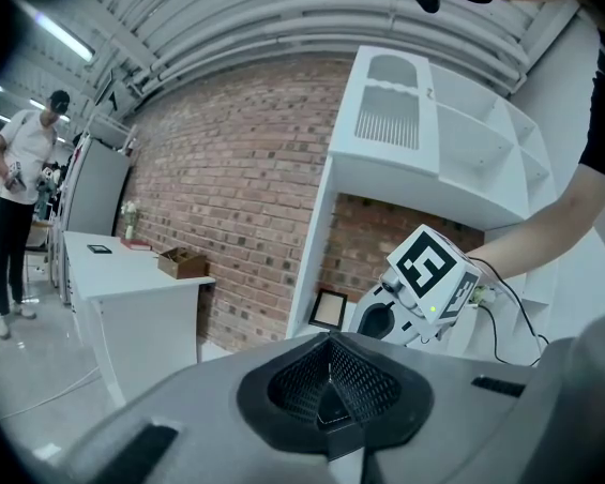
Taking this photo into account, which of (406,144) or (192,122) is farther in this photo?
(192,122)

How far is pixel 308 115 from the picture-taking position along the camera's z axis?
772 mm

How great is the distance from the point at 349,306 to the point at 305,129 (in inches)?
34.72

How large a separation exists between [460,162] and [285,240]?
91.0 centimetres

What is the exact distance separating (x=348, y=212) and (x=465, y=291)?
1.942 feet

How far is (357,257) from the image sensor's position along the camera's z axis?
2.118ft

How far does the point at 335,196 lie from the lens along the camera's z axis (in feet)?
2.115

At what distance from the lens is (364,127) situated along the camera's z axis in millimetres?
376

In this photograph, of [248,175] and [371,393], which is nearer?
[371,393]

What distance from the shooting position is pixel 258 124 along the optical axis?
2.763 ft

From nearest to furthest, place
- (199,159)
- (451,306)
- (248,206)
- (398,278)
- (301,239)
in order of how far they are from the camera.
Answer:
(451,306), (398,278), (301,239), (248,206), (199,159)

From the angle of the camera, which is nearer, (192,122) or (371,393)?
(371,393)

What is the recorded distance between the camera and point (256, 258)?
0.755 metres

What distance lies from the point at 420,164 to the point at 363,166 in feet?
0.496

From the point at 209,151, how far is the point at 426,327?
1.264 meters

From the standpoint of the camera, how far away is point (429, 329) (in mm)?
124

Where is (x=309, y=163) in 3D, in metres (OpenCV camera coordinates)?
(0.030, -0.379, 0.740)

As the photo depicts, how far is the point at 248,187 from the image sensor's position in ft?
2.638

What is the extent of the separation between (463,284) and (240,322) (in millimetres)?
877

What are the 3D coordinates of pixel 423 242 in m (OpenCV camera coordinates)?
(0.123, -0.001, 0.139)

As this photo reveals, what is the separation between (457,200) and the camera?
14.50 inches

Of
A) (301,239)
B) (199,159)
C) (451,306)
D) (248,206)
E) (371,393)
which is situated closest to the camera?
(371,393)

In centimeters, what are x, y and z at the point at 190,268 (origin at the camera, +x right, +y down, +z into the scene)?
(-53.1, 11.7, 69.1)
